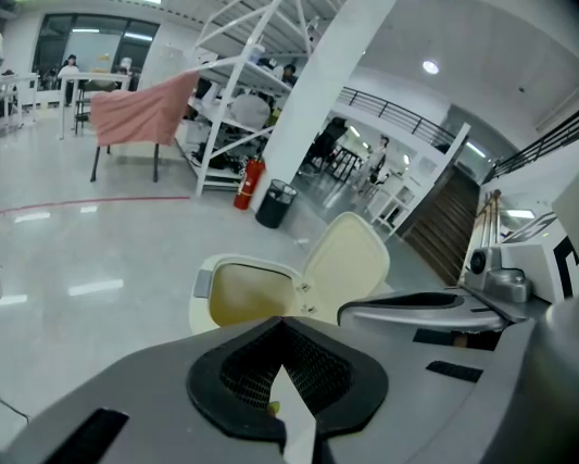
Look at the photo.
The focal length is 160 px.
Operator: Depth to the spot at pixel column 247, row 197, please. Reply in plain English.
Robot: Measured from the camera, the spot at pixel column 247, row 197 is 50.2 in away.
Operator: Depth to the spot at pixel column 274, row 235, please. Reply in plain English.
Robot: Measured from the camera, the spot at pixel column 274, row 235 is 49.9 in away.
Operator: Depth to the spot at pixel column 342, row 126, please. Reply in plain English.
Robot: Measured from the camera, the spot at pixel column 342, row 126 is 102.9 in away.
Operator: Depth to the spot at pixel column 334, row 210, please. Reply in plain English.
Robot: Measured from the camera, the spot at pixel column 334, row 210 is 60.5 in away.
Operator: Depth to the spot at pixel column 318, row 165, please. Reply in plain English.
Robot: Measured from the camera, the spot at pixel column 318, row 165 is 126.2 in away.
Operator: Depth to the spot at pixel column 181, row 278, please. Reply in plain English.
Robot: Measured from the camera, the spot at pixel column 181, row 278 is 25.0 in away.
